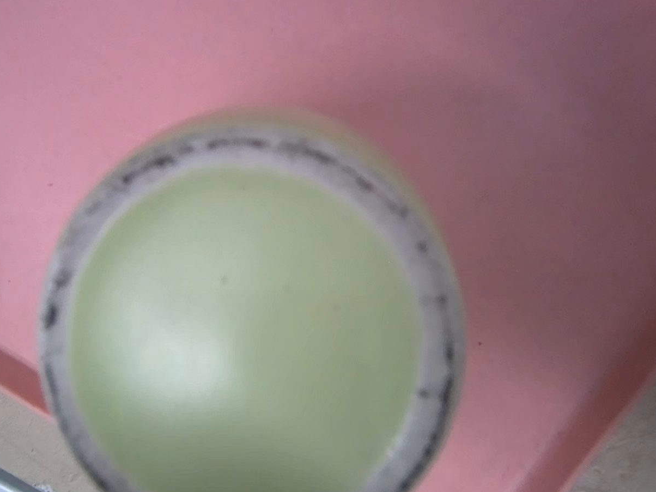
Tell me if point (554, 407) is farther away than point (325, 10). True or false? -> True.
Check: point (594, 376) nearer than 25 cm to camera? True or false? -> True.
Tell me the distance between the camera and point (336, 35). Roughly is fine. -> I'd say 14 cm.
State how much farther from the camera point (527, 456) is than point (93, 92). Roughly is fine. -> I'd say 4 cm.
Give an estimate of the distance between point (554, 407) and point (527, 456). Roughly is fine. -> It's about 2 cm.
What's the distance to point (302, 47) from the camera position? Roughly is fine. -> Its depth is about 14 cm.
I'm wondering how far point (93, 92) is from point (302, 47). Roughly is fine. -> Approximately 8 cm.
